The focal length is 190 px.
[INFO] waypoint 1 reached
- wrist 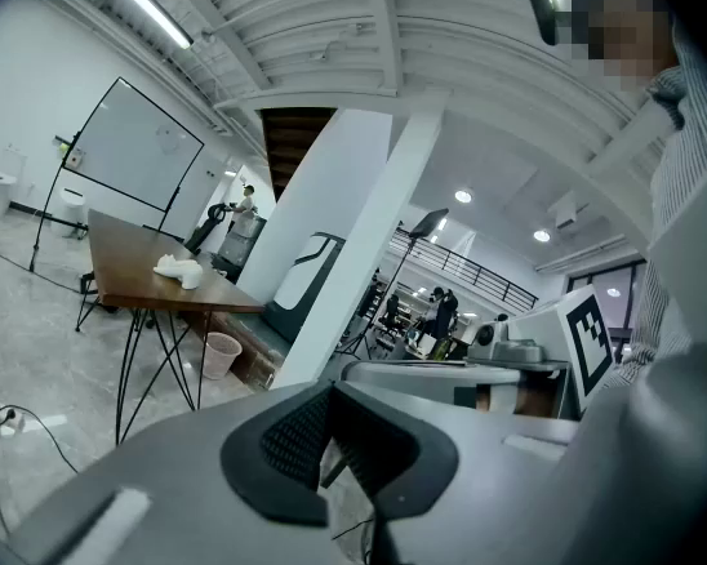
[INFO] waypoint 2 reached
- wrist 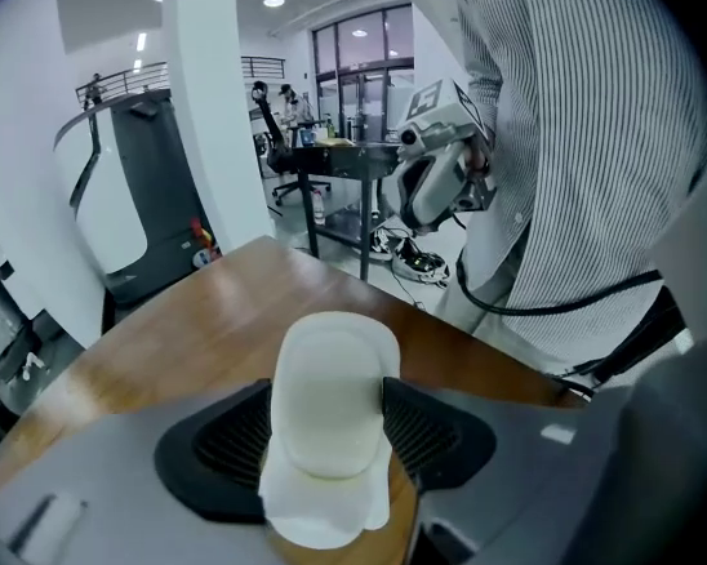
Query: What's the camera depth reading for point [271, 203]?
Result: 7 ft
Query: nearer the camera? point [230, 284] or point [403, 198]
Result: point [403, 198]
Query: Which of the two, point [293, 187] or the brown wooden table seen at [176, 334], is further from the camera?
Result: point [293, 187]
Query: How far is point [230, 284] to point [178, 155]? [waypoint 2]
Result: 3 ft
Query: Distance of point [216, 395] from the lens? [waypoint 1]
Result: 3 ft
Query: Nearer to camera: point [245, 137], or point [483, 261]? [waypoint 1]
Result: point [245, 137]
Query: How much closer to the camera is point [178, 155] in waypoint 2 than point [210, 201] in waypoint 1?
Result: 9 ft
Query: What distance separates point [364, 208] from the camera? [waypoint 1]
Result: 4 ft
